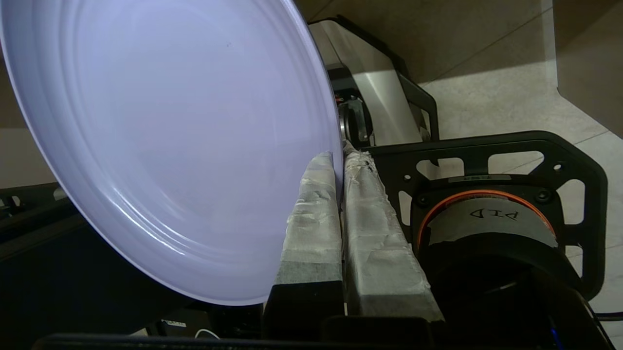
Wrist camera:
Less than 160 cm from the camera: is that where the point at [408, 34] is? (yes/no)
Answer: Yes
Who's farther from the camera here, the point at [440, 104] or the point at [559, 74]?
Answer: The point at [440, 104]
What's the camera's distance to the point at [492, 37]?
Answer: ~68.3 cm
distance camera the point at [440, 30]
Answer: ~71.3 cm
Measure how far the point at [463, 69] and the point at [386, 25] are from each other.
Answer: ~20.8 cm
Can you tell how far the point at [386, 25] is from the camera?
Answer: ~74.6 cm
